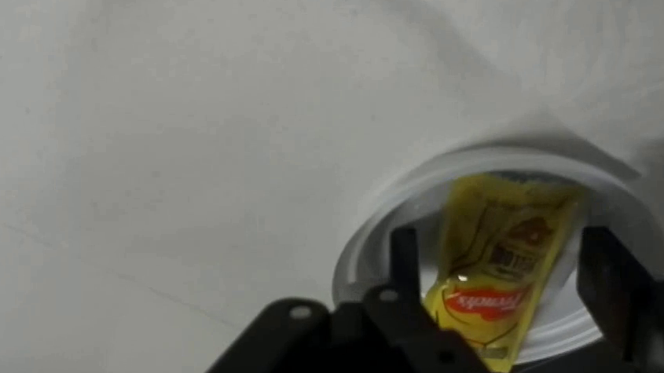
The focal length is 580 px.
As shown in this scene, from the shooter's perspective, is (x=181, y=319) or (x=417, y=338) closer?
(x=417, y=338)

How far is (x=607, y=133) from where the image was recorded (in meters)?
0.139

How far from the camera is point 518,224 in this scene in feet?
0.505

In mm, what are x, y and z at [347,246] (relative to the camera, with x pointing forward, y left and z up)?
(169, -5, -18)

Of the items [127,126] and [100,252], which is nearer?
[127,126]

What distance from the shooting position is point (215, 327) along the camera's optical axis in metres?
0.208

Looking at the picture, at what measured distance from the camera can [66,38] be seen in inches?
4.93

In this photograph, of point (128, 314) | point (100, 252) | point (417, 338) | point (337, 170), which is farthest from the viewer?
point (128, 314)

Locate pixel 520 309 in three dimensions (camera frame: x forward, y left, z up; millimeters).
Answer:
(170, -57, -38)

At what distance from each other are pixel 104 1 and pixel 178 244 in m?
0.077

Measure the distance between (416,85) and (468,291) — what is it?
6.8 centimetres

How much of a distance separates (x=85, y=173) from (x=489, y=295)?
114 millimetres

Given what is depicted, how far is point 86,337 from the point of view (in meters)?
0.212

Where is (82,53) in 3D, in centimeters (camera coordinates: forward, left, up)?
(12.8, 5.2, 2.8)

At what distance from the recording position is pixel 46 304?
0.648 feet

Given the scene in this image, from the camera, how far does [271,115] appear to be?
0.453 feet

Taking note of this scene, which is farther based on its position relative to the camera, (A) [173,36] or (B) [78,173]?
(B) [78,173]

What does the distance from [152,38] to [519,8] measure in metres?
0.076

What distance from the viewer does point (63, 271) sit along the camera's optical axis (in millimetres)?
185

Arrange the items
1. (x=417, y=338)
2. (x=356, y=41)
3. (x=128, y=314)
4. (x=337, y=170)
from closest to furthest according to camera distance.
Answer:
(x=417, y=338), (x=356, y=41), (x=337, y=170), (x=128, y=314)

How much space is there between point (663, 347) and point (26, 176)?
149mm

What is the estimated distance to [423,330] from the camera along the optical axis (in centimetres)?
10.7

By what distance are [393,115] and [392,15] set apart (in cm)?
2.7
